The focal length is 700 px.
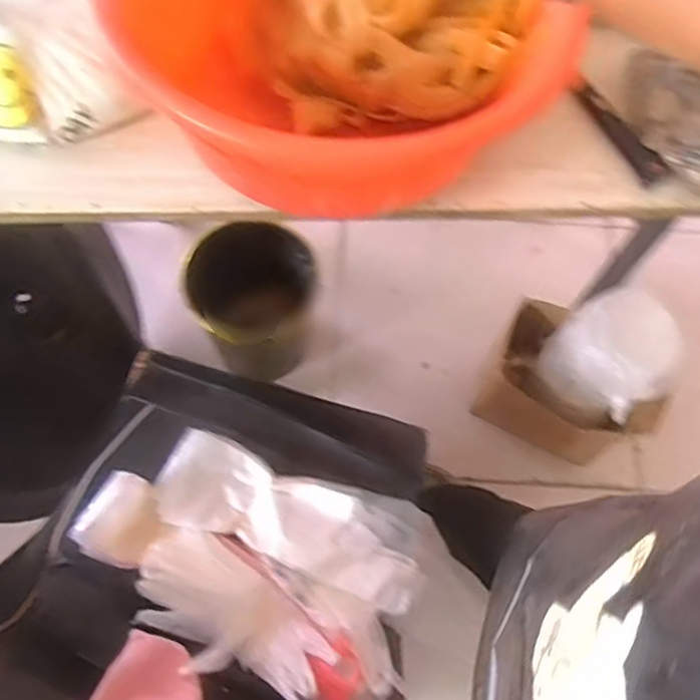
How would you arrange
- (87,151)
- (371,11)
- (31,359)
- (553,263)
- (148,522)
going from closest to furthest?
(371,11) → (87,151) → (148,522) → (31,359) → (553,263)

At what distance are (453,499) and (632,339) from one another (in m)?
0.375

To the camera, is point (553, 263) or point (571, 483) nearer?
point (571, 483)

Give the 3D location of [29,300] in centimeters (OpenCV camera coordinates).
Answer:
(-47.4, -7.4, 104.3)

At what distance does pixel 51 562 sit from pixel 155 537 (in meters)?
0.135

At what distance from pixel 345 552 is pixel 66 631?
32.5 centimetres

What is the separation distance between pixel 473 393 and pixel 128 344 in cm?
66.4

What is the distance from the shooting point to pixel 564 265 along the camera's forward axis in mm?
1509

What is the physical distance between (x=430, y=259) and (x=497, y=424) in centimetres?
36.7

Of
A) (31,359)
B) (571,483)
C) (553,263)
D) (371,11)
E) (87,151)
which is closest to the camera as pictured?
(371,11)

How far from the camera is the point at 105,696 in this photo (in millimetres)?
585

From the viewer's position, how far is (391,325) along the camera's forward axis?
143.0cm

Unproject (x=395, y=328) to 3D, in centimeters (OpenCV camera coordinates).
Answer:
(9.3, -4.4, 142.8)

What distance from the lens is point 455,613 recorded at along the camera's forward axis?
31.69 inches

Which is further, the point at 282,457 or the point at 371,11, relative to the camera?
the point at 282,457

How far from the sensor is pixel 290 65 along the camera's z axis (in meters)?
0.750

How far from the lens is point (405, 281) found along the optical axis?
1.450 meters

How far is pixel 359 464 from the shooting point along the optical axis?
0.888 m

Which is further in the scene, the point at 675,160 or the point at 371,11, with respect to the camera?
the point at 675,160

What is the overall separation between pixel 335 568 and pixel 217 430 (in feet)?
0.767

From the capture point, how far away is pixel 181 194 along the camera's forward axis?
727mm

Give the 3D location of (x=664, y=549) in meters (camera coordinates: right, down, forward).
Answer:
(0.120, 0.076, 0.269)

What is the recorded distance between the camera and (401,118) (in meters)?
0.730
